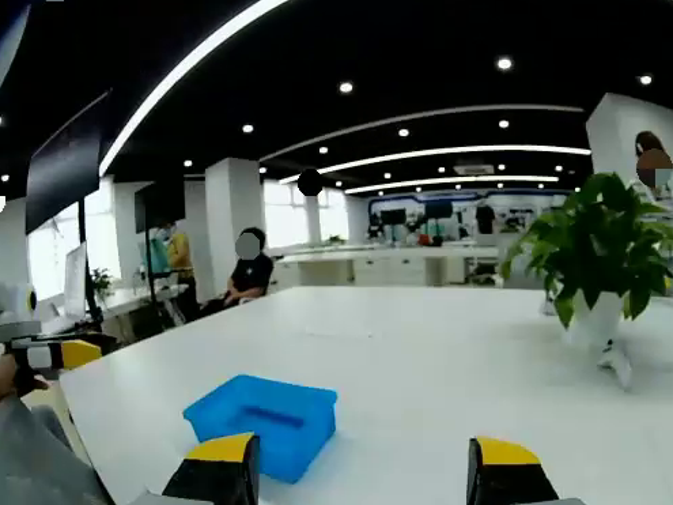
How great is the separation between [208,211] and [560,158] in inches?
235.55

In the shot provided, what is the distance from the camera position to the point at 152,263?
170.6 cm

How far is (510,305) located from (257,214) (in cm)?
395.8

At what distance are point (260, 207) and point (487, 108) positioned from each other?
3.529 meters

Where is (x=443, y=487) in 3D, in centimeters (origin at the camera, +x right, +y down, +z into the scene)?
(9.7, 21.4, 18.5)

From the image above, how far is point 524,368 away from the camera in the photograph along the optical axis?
1.236 ft

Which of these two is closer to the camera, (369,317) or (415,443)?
(415,443)

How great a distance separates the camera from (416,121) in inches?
152.72

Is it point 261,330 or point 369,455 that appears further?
point 261,330

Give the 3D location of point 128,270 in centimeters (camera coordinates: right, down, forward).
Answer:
(-306.8, 11.5, 342.5)

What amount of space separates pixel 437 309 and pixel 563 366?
1.503 feet

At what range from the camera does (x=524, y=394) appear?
307 mm

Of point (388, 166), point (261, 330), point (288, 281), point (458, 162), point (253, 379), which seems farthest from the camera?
point (388, 166)

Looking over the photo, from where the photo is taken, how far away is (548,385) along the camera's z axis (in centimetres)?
30.7

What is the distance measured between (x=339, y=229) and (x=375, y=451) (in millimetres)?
5151

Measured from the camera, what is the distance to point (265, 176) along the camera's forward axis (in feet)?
17.366

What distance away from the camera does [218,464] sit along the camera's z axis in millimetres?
69

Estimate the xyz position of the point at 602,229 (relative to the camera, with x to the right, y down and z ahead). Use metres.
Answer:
(0.405, -0.059, 0.301)

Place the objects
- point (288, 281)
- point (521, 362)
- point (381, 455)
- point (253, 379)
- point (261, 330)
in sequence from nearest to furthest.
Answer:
1. point (381, 455)
2. point (253, 379)
3. point (521, 362)
4. point (261, 330)
5. point (288, 281)

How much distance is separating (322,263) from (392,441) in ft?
10.436

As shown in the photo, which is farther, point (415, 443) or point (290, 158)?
point (290, 158)

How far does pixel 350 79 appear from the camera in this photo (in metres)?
2.735

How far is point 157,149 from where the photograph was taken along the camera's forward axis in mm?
3294
